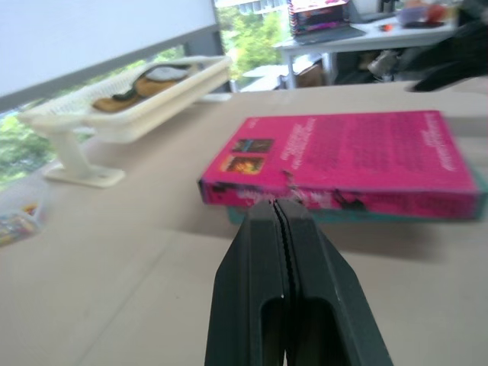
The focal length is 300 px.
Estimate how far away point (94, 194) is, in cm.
43.7
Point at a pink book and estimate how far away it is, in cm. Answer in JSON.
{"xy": [343, 152], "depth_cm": 28.4}
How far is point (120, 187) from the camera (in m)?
0.44
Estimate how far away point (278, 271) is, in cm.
6.3
